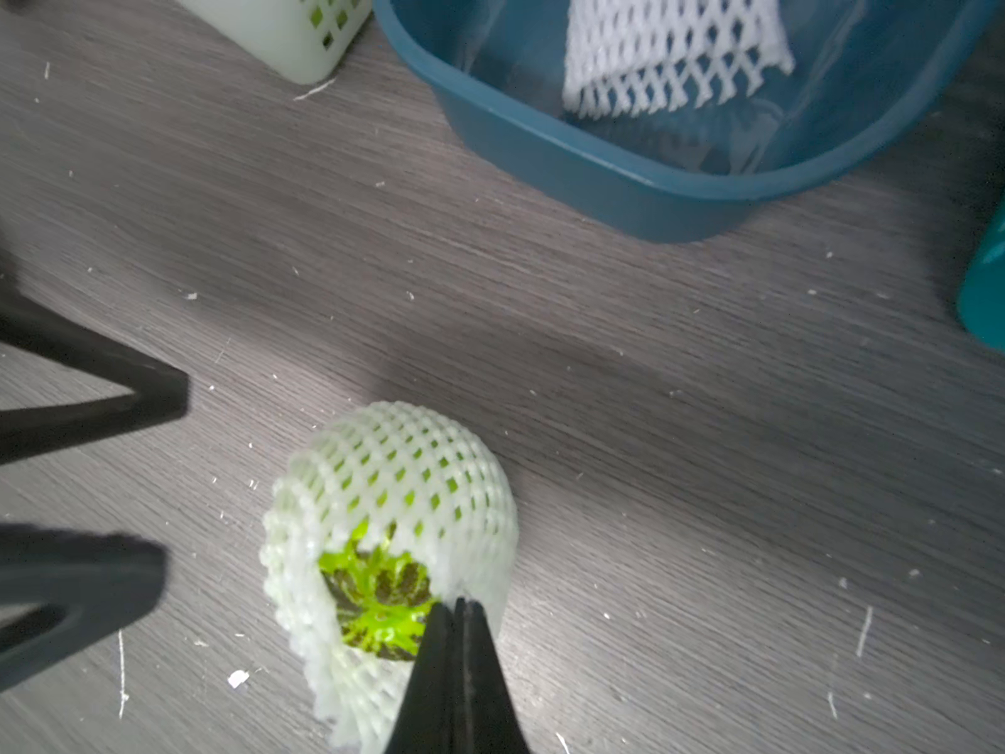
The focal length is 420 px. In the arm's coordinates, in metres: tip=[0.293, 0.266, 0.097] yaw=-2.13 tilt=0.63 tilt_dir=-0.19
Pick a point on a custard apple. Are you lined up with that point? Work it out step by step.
Custard apple: at (382, 600)
Where the gripper would land, going straight down: (482, 590)
Gap right in the image ≈ -0.023 m
Gap up in the image ≈ 0.000 m
Image right, in the arm's axes = (cos(yaw), sin(yaw)) = (cos(-2.13), sin(-2.13)) = (-0.531, -0.848)
Image up, in the arm's axes = (-sin(yaw), cos(yaw)) = (0.848, -0.531)
Move = gap right * image right + gap up * image up = -0.023 * (-0.531, -0.848) + 0.000 * (0.848, -0.531) = (0.012, 0.020) m
Goal = tip + move = (0.293, 0.266) + (0.012, 0.020) = (0.305, 0.286) m
Length of the move = sqrt(0.012^2 + 0.020^2) = 0.023 m
Lined up (within 0.02 m)? 0.023 >= 0.02, so no
